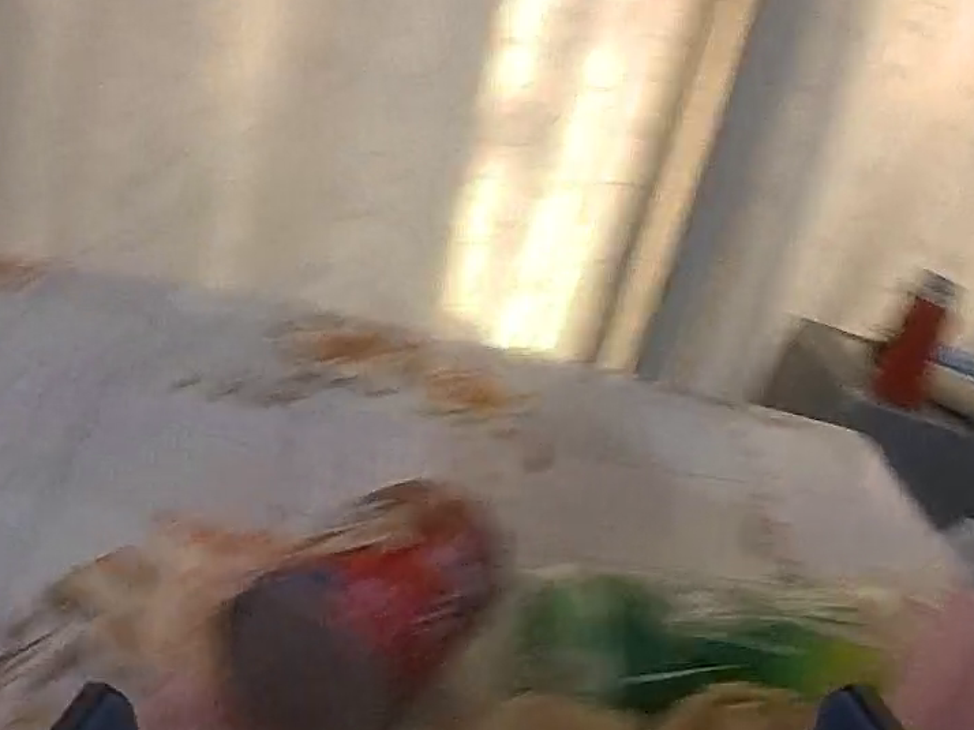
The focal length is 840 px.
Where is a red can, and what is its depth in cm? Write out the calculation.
Position in the image: (355, 622)
Endpoints: (292, 556), (423, 687)
Span in pixels = √((423 − 292)² + (687 − 556)²) = 185 px
Real span ≈ 5.3 cm
Distance from the camera = focal length × real span / span in pixels = 840 × 5.3 / 185 = 24.1 cm
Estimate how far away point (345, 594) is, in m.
0.23
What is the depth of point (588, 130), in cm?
107.6
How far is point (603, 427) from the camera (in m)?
0.51
